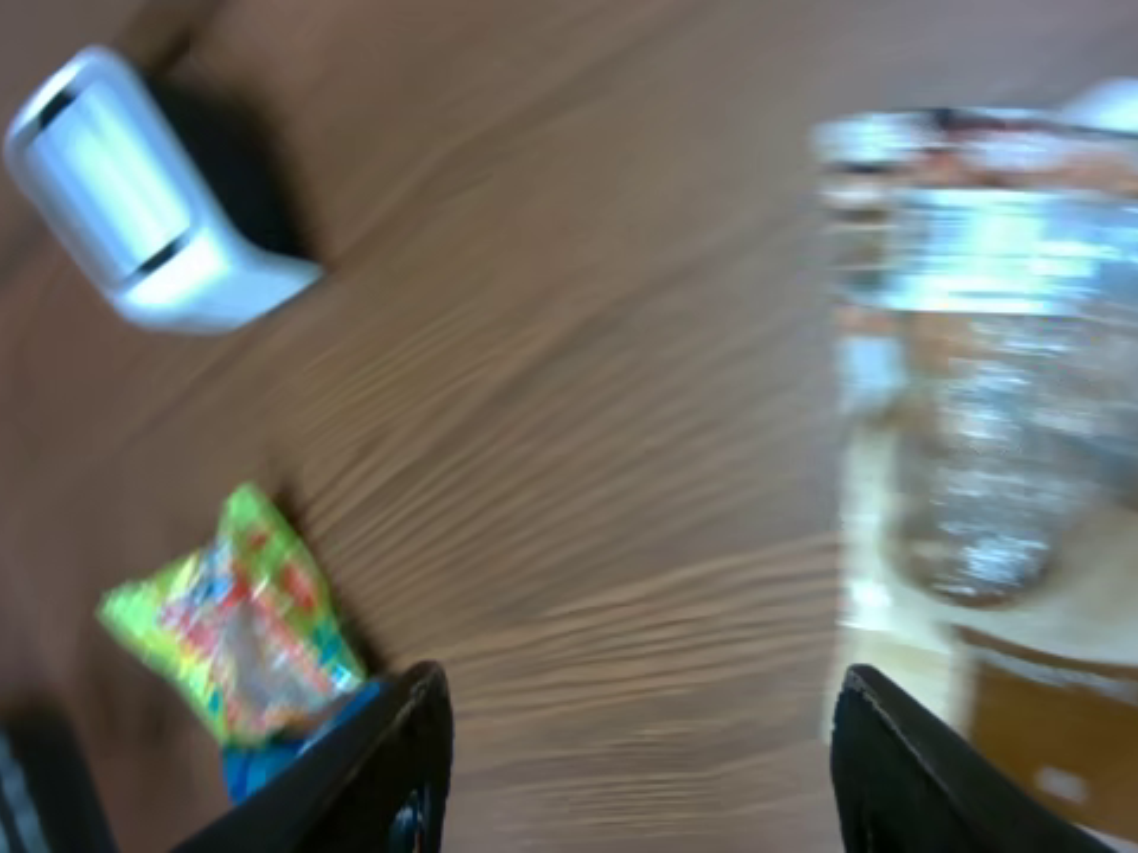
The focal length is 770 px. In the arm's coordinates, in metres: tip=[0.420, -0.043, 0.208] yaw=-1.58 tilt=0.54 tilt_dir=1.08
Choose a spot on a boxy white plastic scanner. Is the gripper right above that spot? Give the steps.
Boxy white plastic scanner: pixel (174, 228)
Where the gripper would land: (912, 424)
Offset right in the picture ≈ -0.332 m
Offset up in the picture ≈ 0.073 m
Picture right, in the arm's axes = (cos(yaw), sin(yaw)) = (cos(-1.58), sin(-1.58)) = (-0.009, -1.000)
Picture up, in the arm's axes = (-sin(yaw), cos(yaw)) = (1.000, -0.009)
Move = offset right × picture right + offset up × picture up = -0.332 × (-0.009, -1.000) + 0.073 × (1.000, -0.009) = (0.076, 0.331) m
Goal = tip + move = (0.420, -0.043) + (0.076, 0.331) = (0.496, 0.288) m
Length of the move = √(0.076² + 0.331²) = 0.340 m
Lined up (within 0.02 m)? 0.340 ≥ 0.02, so no
